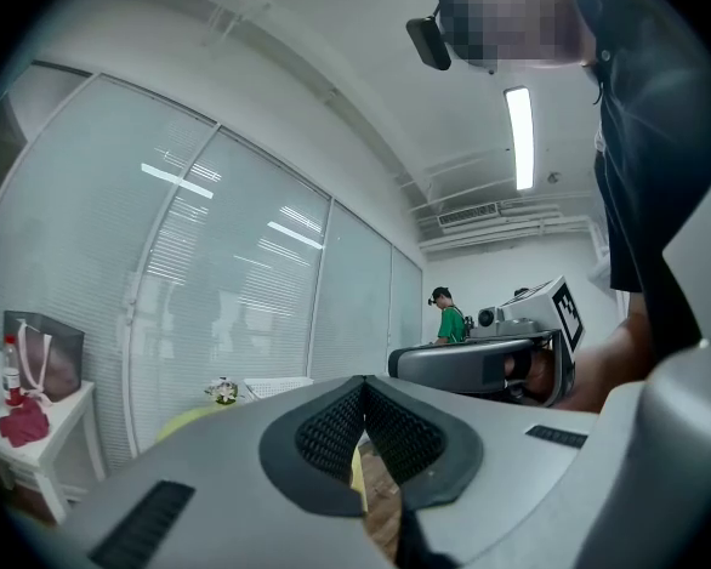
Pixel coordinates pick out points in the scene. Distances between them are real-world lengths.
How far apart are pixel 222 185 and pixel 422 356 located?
1359 mm

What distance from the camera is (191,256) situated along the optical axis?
792 mm

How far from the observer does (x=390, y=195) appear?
2517mm

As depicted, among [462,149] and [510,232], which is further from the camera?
[510,232]

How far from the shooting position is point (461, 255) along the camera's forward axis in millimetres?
3053

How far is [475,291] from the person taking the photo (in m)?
2.765

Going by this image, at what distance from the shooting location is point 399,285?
2.479 m

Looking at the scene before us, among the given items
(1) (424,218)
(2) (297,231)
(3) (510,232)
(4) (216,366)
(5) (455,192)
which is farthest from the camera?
(1) (424,218)

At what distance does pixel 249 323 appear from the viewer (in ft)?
3.345

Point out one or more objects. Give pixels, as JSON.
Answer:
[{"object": "glass wall", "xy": [216, 291]}]

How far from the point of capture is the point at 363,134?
200.7 centimetres

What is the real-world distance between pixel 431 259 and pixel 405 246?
3.018 ft

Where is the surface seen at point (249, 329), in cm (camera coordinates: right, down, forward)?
(-64.5, 27.0, 101.4)

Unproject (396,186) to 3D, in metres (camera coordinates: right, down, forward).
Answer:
(0.647, -1.594, 2.722)

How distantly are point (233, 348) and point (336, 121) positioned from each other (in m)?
2.480

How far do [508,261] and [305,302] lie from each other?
325.7 cm

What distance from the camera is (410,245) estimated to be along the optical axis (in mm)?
2877

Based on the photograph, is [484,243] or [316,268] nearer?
[316,268]
